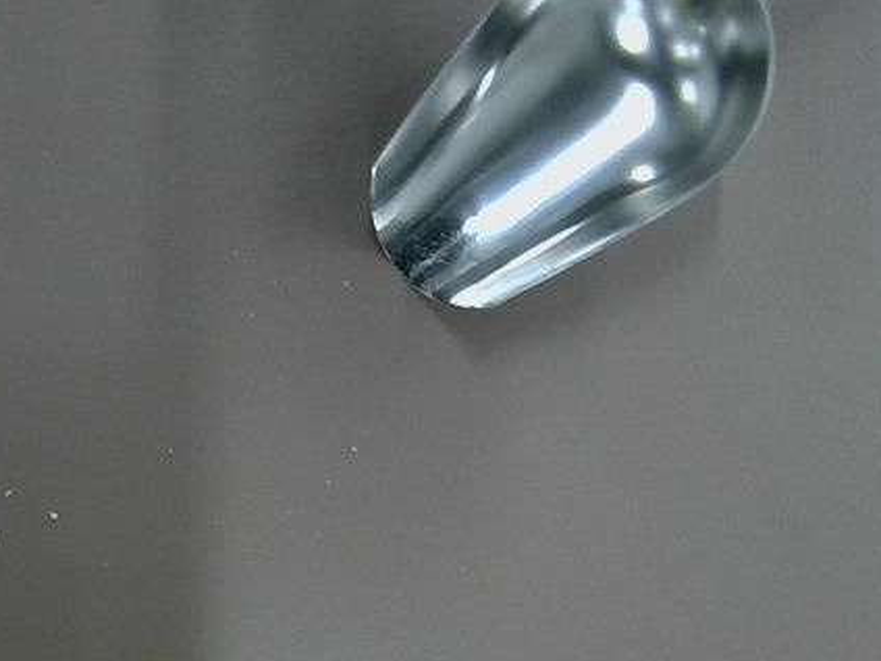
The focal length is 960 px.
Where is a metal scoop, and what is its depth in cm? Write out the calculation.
Pixel: (605, 92)
Edge pixels: (499, 5), (704, 184)
Size in the image = √((704 − 499)² + (184 − 5)²) = 272 px
True size ≈ 9.4 cm
Depth = focal length × true size ÷ size in the image = 960 × 9.4 ÷ 272 = 33.2 cm
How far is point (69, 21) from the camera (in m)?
0.371
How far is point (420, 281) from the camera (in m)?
0.363
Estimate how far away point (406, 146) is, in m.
0.345
